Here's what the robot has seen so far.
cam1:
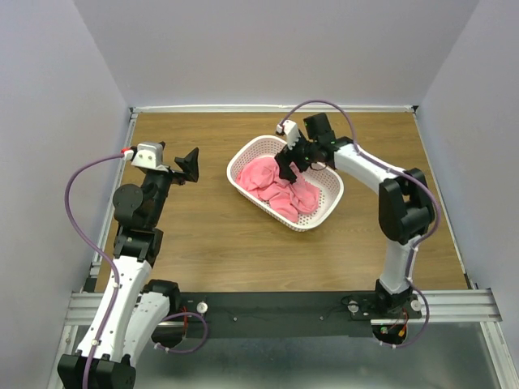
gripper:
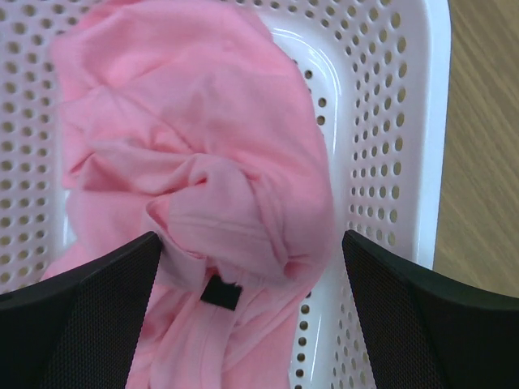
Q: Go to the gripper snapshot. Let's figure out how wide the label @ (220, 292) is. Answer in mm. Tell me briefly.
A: It measures about 20 millimetres.
